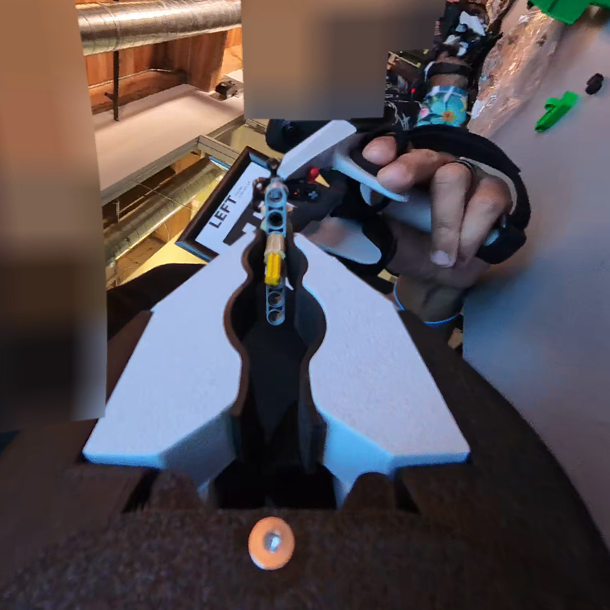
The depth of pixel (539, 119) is 37 cm.
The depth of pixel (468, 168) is 25 cm.
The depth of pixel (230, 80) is 414 cm.
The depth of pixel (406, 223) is 25 cm.
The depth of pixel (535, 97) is 44 cm.
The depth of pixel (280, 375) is 35 cm.
